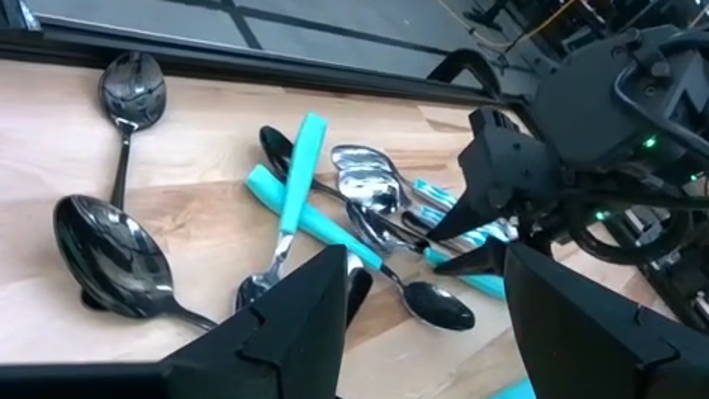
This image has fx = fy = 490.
When you look at this photo, can you tell me which of the two, the spot at 444,387 or the spot at 530,365, is positioned farther away from the camera that took it?
[A] the spot at 444,387
[B] the spot at 530,365
A

Between the spot at 158,152 and the spot at 334,44, how much farther out is the latter?
[A] 309.2 centimetres
[B] 219.5 centimetres
B

What's the camera depth reading for the spot at 196,184?
[A] 30.7 centimetres
[B] 17.4 centimetres
A

More than 42 centimetres between the camera and the spot at 550,166?
[A] Yes
[B] No
B

Determine the distance from the spot at 226,24 to the spot at 444,387.
[A] 293.3 centimetres
[B] 198.2 centimetres
[C] 134.0 centimetres
[D] 433.9 centimetres
B

What's the spatial distance between the spot at 196,184 and the spot at 158,152?
[A] 3.0 centimetres
[B] 4.7 centimetres
[C] 7.4 centimetres
A

Guess how far the spot at 226,24 is from the lens.
[A] 201.9 centimetres
[B] 677.9 centimetres
[C] 452.8 centimetres
[D] 302.4 centimetres
A

In three-dimensional space, how far apart are the spot at 334,44 and the spot at 530,365?
[A] 525.7 centimetres
[B] 255.1 centimetres
[C] 60.0 centimetres
[D] 123.8 centimetres
B

